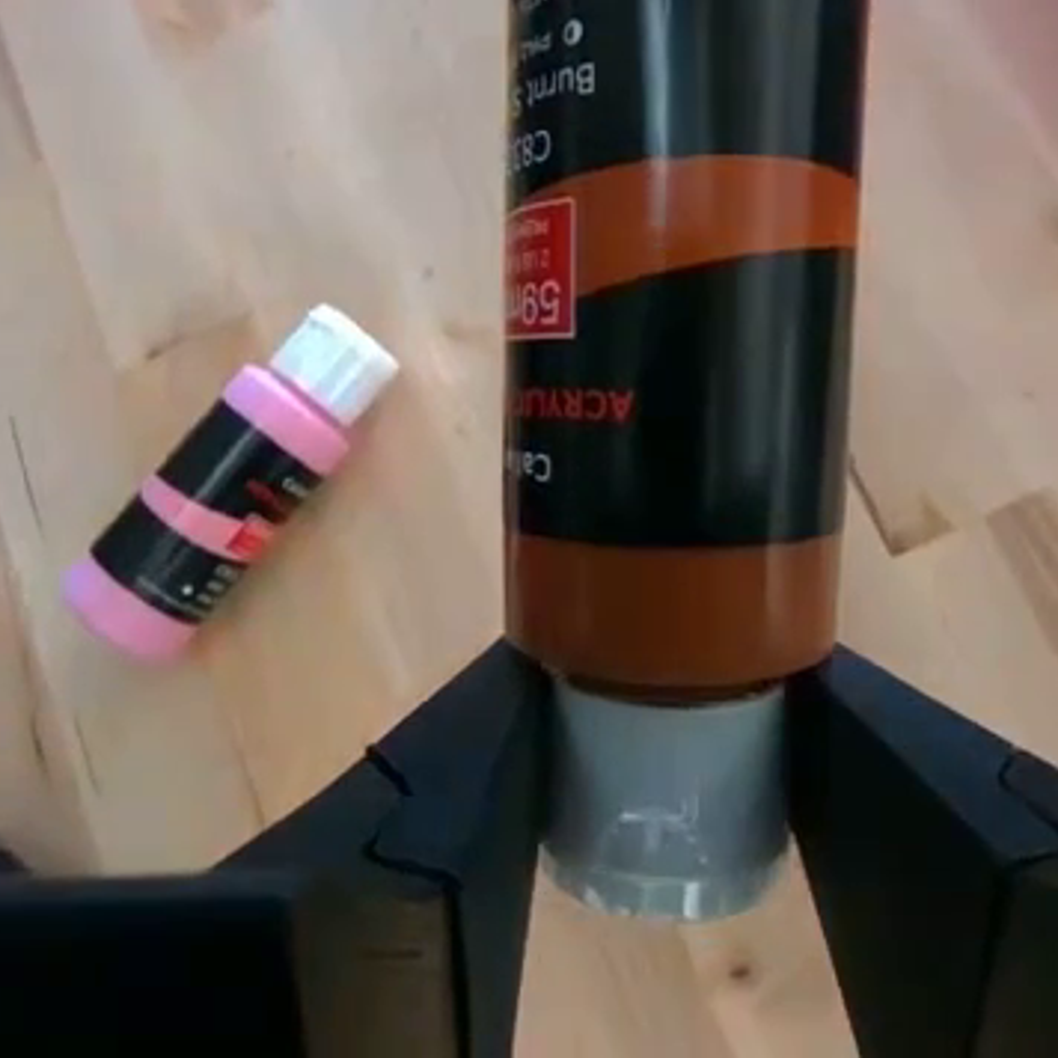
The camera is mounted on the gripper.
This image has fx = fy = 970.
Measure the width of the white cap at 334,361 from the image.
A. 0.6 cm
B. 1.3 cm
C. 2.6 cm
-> C
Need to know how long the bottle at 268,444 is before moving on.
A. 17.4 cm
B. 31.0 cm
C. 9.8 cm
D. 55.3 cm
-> C
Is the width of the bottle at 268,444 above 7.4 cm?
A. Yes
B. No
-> B
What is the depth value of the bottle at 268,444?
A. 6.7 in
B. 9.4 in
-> B
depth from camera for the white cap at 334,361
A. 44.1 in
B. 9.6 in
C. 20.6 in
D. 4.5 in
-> B
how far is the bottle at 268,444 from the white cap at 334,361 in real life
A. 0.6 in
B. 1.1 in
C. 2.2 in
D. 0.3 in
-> B
